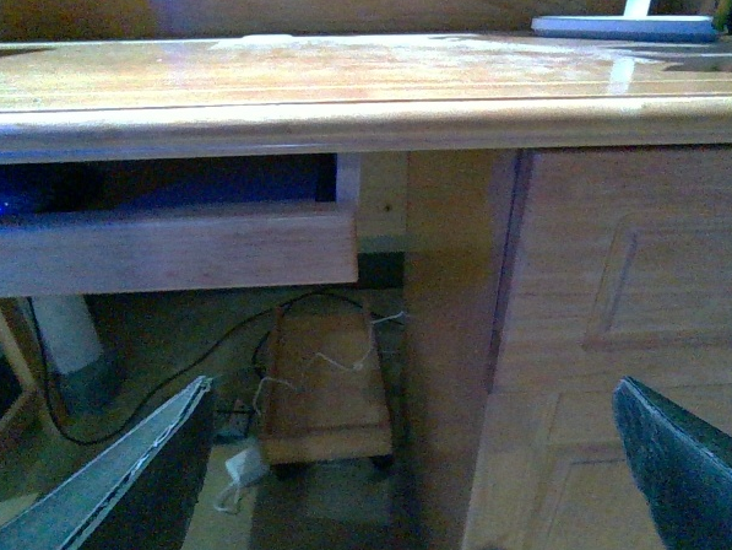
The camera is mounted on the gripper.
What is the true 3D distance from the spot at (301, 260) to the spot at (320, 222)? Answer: About 0.027 metres, straight-line.
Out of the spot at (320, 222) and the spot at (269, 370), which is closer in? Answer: The spot at (320, 222), by the look of it.
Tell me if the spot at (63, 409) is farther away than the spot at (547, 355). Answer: yes
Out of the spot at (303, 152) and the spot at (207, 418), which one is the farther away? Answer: The spot at (303, 152) is the more distant one.
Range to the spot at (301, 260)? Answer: 0.295 metres.
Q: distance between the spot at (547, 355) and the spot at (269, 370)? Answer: About 0.855 metres apart.
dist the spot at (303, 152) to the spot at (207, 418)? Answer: Best guess: 0.199 metres.
